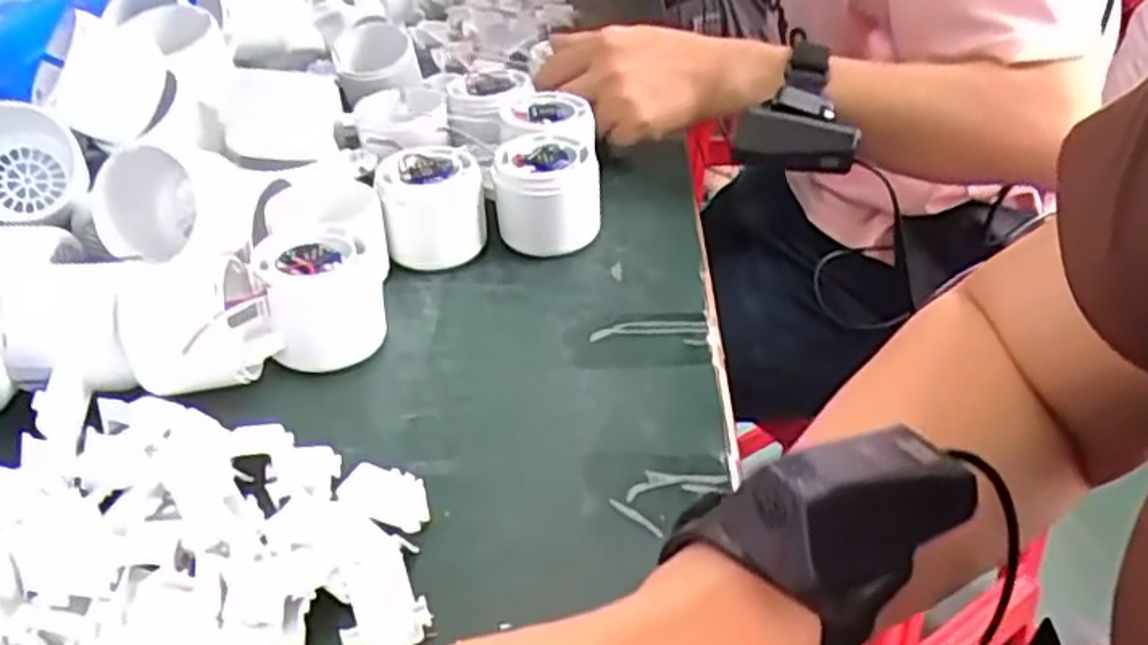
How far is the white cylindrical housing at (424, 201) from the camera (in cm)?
51.4
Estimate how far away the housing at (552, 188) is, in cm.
52.3
